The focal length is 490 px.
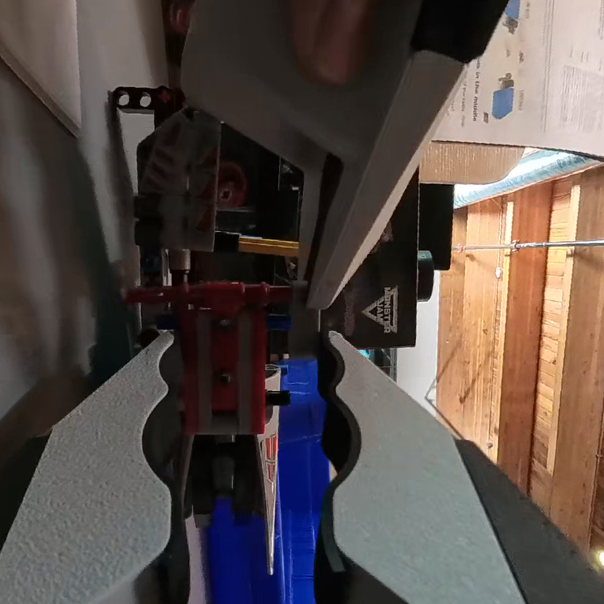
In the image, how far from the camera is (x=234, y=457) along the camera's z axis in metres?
0.15

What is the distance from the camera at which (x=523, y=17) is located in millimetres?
509

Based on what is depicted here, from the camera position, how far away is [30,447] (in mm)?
82

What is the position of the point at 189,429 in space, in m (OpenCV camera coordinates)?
(-0.034, 0.039, 0.139)

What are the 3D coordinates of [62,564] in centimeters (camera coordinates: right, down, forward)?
(-3.4, 3.7, 6.1)

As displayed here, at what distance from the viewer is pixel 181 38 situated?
0.964ft

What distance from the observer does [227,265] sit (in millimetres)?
171

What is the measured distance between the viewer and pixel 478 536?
0.07 metres

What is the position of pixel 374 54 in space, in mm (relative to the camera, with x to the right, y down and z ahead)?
(15, -53, 123)

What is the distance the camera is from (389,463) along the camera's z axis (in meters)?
0.09

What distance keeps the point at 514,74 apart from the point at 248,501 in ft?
1.60

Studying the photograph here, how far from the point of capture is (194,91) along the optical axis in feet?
0.44

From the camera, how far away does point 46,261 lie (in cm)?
12.7
